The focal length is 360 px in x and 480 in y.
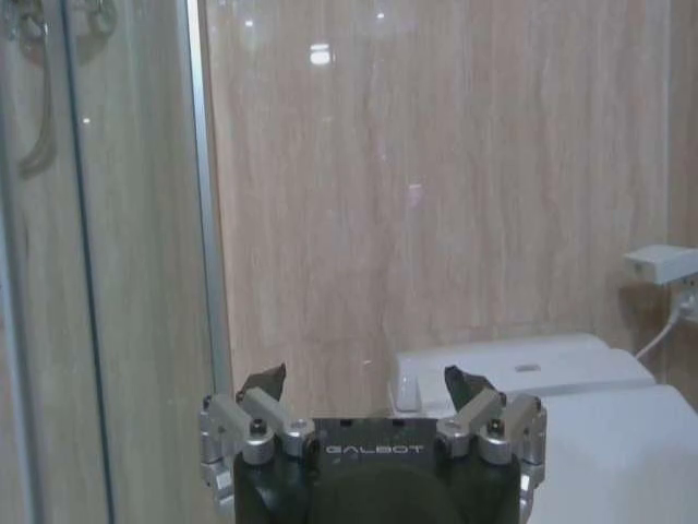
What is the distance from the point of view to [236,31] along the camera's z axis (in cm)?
77.3

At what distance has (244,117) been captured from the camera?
77.6 centimetres

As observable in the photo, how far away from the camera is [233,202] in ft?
2.556

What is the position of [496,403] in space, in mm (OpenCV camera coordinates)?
(65, 45, 154)

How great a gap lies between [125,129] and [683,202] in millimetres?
1157

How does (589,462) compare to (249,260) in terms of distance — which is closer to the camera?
(589,462)

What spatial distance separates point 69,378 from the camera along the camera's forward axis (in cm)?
75.7

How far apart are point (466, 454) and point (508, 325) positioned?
28.91 inches

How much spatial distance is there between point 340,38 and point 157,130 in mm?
407

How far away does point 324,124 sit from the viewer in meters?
0.773

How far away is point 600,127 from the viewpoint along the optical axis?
779 millimetres

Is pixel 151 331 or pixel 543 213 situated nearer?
pixel 151 331

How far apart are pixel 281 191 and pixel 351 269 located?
200mm

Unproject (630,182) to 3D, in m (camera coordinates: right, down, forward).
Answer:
(0.634, -0.144, 0.783)

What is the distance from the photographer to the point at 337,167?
77.5cm

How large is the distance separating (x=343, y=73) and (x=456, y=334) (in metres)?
0.502

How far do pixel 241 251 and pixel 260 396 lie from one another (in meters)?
0.658

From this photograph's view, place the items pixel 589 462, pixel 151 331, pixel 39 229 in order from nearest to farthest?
pixel 589 462 < pixel 151 331 < pixel 39 229

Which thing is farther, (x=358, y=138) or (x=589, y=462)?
(x=358, y=138)

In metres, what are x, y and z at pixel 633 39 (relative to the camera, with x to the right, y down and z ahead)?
(0.634, -0.382, 0.777)

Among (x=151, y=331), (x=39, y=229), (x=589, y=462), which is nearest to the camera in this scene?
(x=589, y=462)

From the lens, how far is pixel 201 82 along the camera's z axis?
0.717m

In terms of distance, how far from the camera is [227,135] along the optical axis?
777mm
